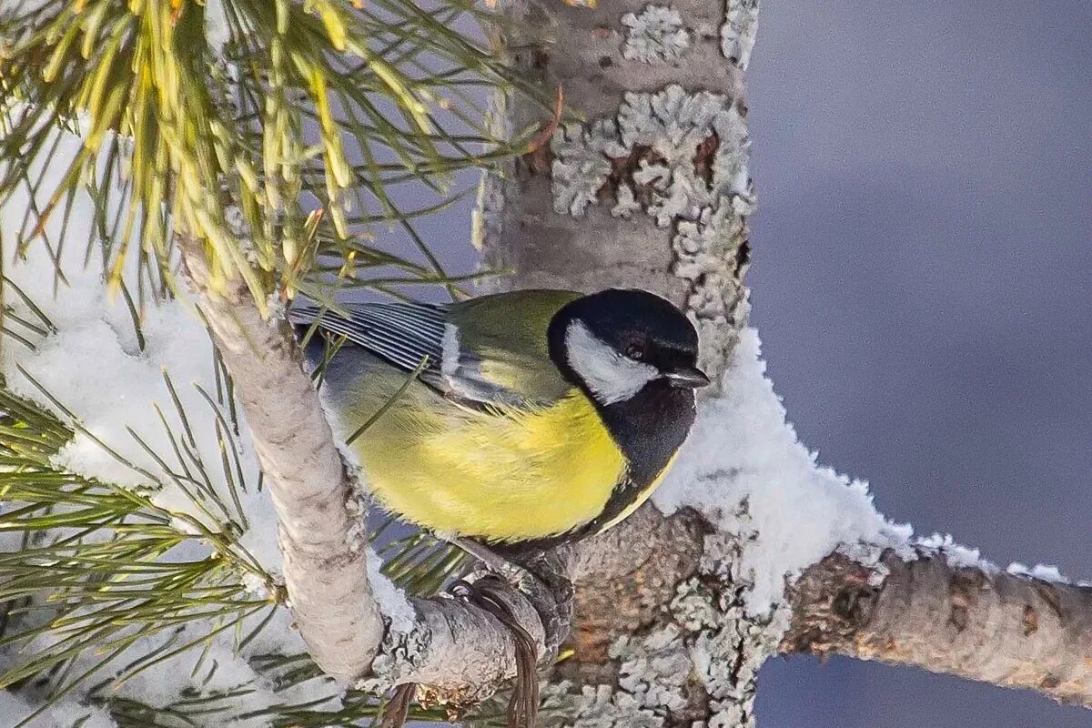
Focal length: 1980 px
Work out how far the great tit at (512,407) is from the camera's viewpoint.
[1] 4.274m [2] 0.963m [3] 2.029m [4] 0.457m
[4]
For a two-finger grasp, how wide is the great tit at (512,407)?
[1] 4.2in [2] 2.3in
[2]
